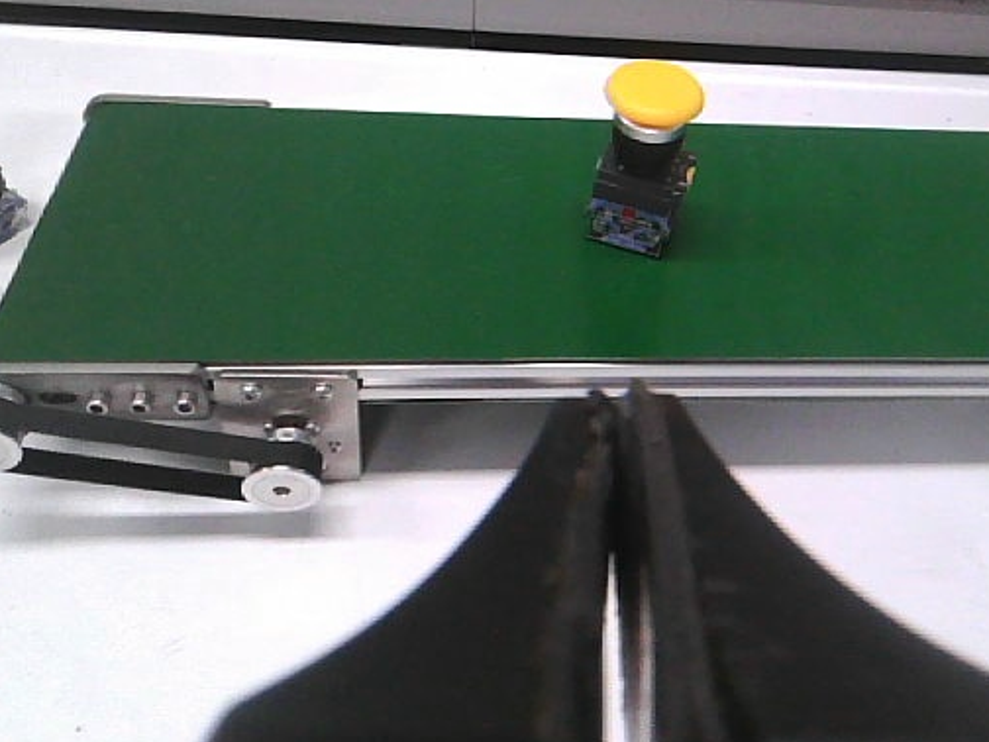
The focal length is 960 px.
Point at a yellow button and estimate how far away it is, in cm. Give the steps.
Pixel: (658, 95)
Opposite edges: (607, 95), (703, 95)
Size in pixels = 703 - 607 = 96 px
Real size ≈ 3.6 cm
Distance = focal length · real size / size in pixels = 960 · 3.6 / 96 = 36.0 cm
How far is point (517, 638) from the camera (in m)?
0.066
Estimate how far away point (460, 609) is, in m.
0.071
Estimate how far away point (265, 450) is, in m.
0.341
